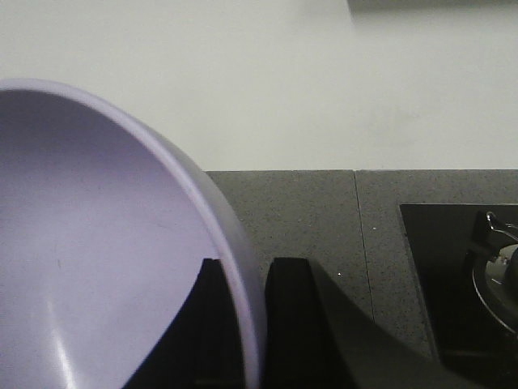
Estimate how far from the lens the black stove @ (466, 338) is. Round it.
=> 0.43 m
